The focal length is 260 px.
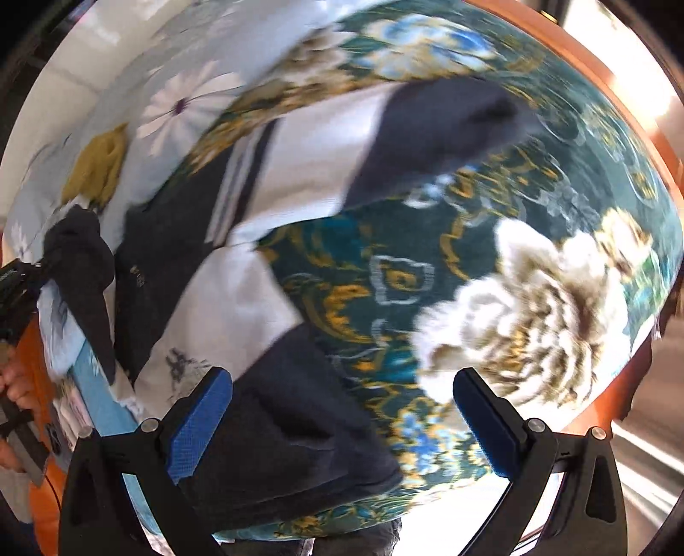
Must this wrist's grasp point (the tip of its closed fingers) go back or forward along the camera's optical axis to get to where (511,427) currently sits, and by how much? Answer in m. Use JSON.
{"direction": "back", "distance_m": 0.069}

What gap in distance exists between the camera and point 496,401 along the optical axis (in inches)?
2.94

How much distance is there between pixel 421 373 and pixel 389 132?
0.23 meters

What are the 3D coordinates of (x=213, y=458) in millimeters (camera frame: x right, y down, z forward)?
(-159, 210, 255)

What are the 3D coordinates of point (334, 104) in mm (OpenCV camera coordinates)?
(-6, -204, 235)

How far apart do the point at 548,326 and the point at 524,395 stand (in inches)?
2.71

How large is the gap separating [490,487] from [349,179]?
0.36m

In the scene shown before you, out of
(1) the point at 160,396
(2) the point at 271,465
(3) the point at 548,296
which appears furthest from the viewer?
(1) the point at 160,396

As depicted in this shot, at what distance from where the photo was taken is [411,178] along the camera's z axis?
220mm

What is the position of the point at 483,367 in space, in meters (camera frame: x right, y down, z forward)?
(0.128, 0.067, 0.202)

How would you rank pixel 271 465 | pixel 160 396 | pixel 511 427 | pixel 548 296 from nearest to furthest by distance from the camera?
pixel 511 427 < pixel 548 296 < pixel 271 465 < pixel 160 396

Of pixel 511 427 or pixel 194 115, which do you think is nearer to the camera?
pixel 511 427

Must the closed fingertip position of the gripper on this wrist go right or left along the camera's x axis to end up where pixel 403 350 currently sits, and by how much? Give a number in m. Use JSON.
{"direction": "right", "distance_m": 0.055}

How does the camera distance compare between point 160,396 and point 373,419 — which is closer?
point 373,419

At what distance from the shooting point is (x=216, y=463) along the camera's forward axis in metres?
0.25

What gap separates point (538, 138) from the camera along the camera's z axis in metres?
0.19

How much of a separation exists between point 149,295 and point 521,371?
465 millimetres

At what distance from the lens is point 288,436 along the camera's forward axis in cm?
23.2

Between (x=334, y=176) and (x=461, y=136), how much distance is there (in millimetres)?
130

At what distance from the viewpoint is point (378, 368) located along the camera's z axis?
0.754 ft

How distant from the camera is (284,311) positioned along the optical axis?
23.1 centimetres

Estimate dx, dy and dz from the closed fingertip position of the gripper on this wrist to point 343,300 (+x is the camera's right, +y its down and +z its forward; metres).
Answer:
(0.003, -0.029, 0.111)

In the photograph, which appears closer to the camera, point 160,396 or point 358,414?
point 358,414

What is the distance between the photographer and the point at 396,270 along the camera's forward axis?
22.8cm

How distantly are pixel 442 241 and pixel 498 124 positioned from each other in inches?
5.26

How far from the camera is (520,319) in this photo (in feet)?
0.64

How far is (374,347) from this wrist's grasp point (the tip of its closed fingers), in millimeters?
107
